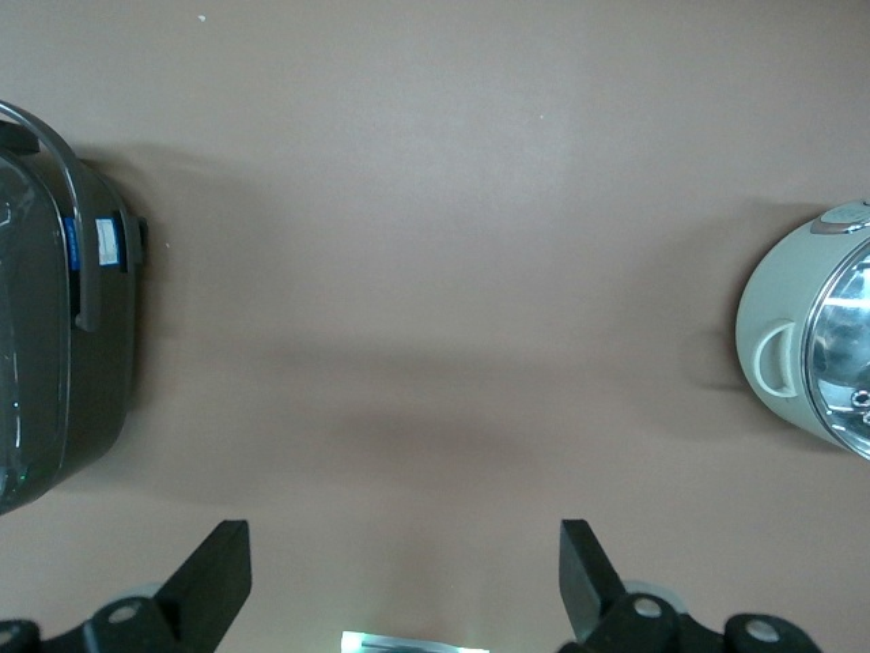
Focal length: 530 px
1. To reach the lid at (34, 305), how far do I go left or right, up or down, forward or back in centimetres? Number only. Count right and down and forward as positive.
(-33.5, -6.0, 28.6)
